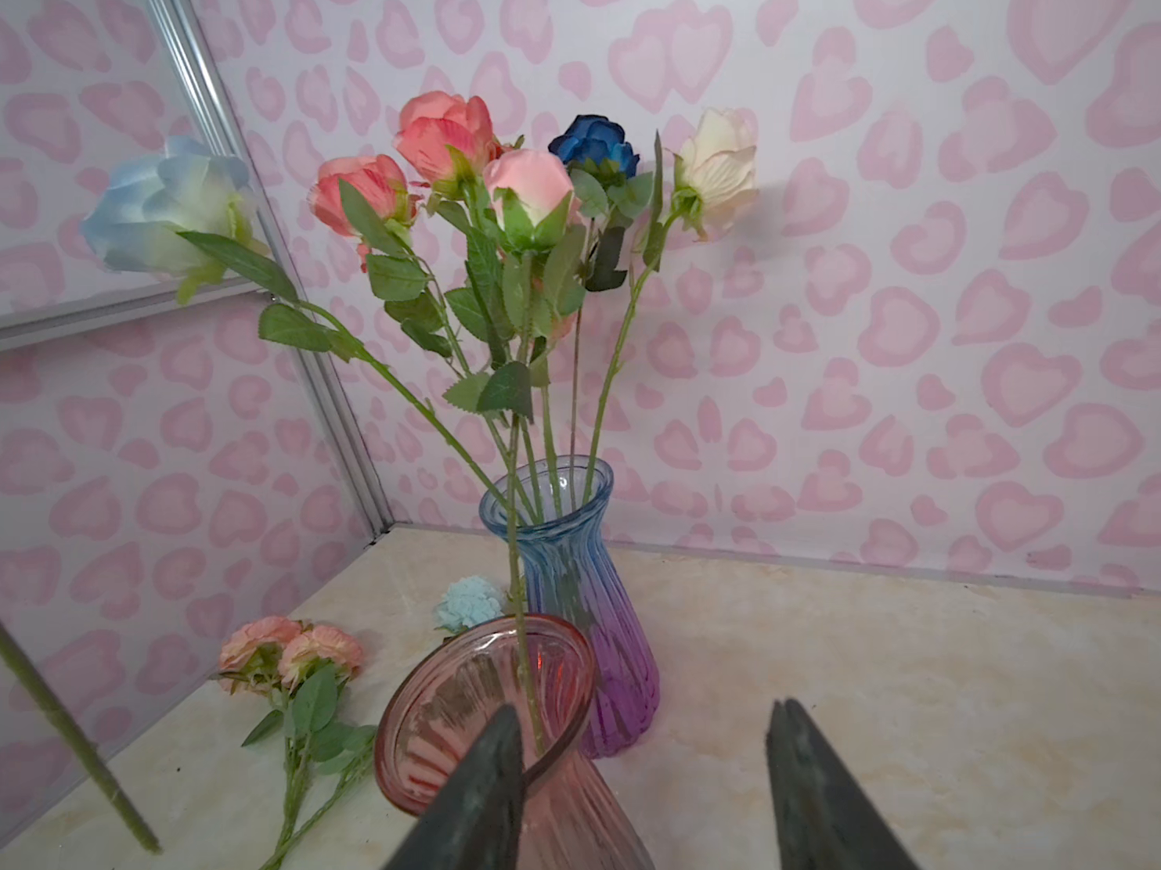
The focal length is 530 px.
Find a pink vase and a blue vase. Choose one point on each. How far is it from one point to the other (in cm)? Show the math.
Pink vase: at (582, 854), depth ≈ 25.2 cm
Blue vase: at (571, 577), depth ≈ 38.7 cm
Gap in the image plane ≈ 9.2 cm
Depth gap = 38.7 - 25.2 = 13.5 cm
Distance = sqrt(gap in the image plane^2 + depth gap^2) = sqrt(9.2^2 + 13.5^2) = 16.3 cm
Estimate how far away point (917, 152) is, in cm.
44.3
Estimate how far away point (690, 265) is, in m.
0.552
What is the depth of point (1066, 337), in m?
0.452
